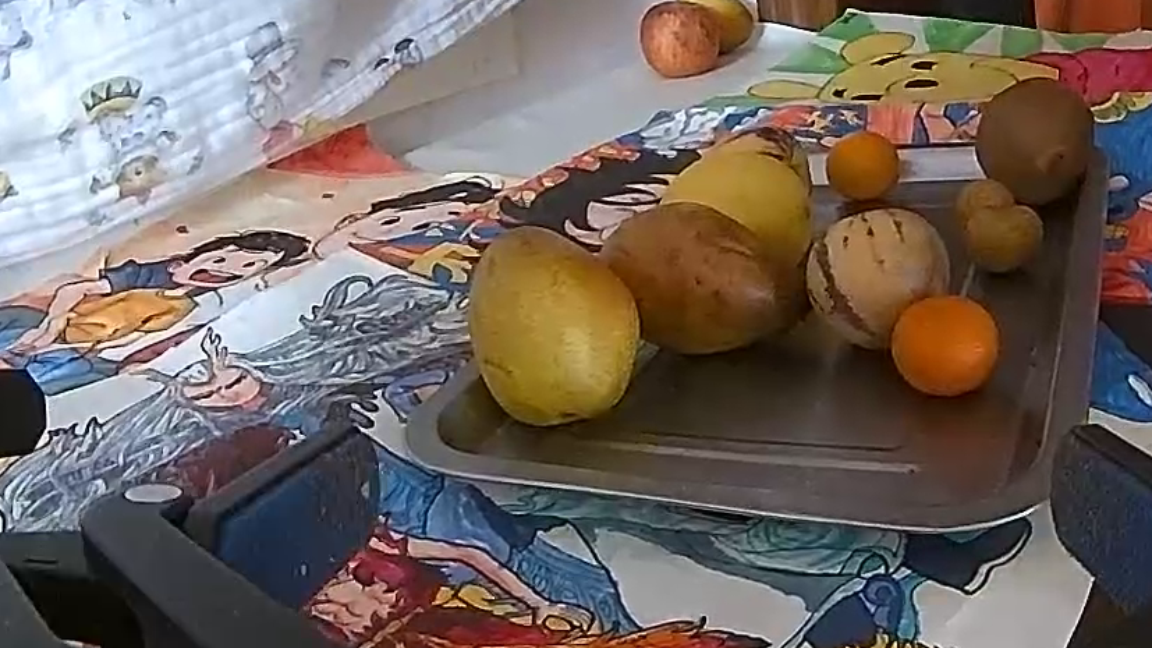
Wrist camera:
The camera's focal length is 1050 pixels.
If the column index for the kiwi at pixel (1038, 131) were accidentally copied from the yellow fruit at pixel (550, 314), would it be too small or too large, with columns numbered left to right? too small
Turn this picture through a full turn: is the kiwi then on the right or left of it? right
